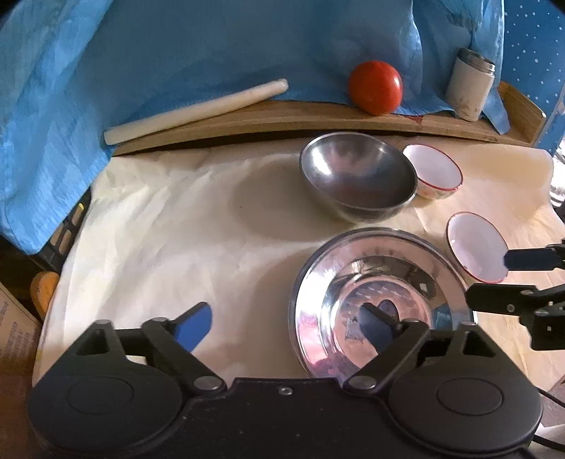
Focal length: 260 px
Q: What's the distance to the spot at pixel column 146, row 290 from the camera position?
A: 22.6 cm
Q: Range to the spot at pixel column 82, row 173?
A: 23.7 cm
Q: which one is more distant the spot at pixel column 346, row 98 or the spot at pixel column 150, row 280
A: The spot at pixel column 346, row 98
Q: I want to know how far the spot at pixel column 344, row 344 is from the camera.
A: 19.8 cm
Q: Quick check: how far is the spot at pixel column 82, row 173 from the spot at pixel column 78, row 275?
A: 12.1 cm
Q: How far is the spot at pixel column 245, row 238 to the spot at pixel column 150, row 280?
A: 10.5 cm
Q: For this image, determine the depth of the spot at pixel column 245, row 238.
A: 26.6 cm
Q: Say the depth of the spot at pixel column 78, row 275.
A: 21.0 cm
